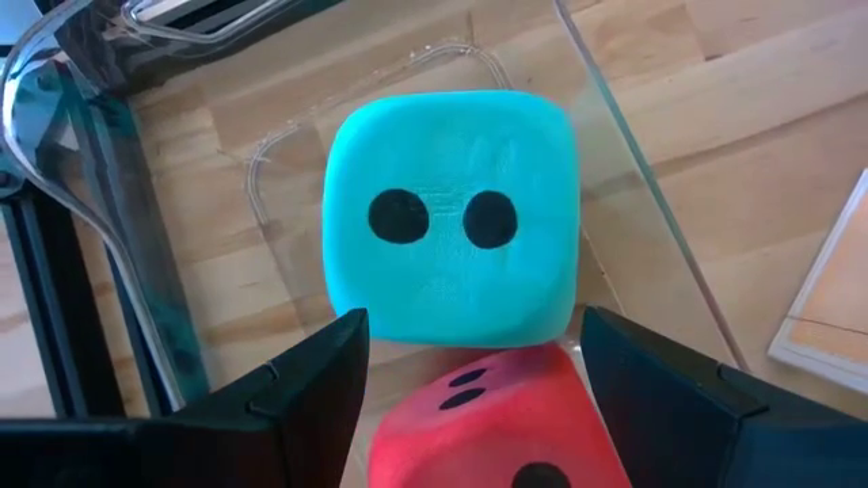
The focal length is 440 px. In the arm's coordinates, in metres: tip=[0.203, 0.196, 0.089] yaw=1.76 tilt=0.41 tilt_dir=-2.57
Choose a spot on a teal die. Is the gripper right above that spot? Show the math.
Teal die: at (452, 216)
Going straight down, the gripper lands at: (483, 314)
Error right in the picture ~ -0.010 m
Error up in the picture ~ 0.029 m
Picture right, in the arm's axes = (cos(yaw), sin(yaw)) = (cos(1.76), sin(1.76)) = (-0.188, 0.982)
Picture up, in the arm's axes = (-sin(yaw), cos(yaw)) = (-0.982, -0.188)
Move = error right * picture right + error up * picture up = -0.010 * (-0.188, 0.982) + 0.029 * (-0.982, -0.188) = (-0.027, -0.015) m
New position = tip + move = (0.203, 0.196) + (-0.027, -0.015) = (0.176, 0.181) m
Length of the move = sqrt((-0.027)**2 + (-0.015)**2) = 0.031 m
Lined up (within 0.02 m)? 0.031 >= 0.02, so no
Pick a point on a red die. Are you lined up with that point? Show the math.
Red die: at (490, 420)
Going straight down, the gripper lands at: (483, 314)
Error right in the picture ~ 0.001 m
Error up in the picture ~ -0.032 m
Picture right, in the arm's axes = (cos(yaw), sin(yaw)) = (cos(1.76), sin(1.76)) = (-0.188, 0.982)
Picture up, in the arm's axes = (-sin(yaw), cos(yaw)) = (-0.982, -0.188)
Move = error right * picture right + error up * picture up = 0.001 * (-0.188, 0.982) + (-0.032) * (-0.982, -0.188) = (0.031, 0.007) m
New position = tip + move = (0.203, 0.196) + (0.031, 0.007) = (0.234, 0.203) m
Length of the move = sqrt(0.031**2 + 0.007**2) = 0.032 m
Lined up (within 0.02 m)? 0.032 >= 0.02, so no
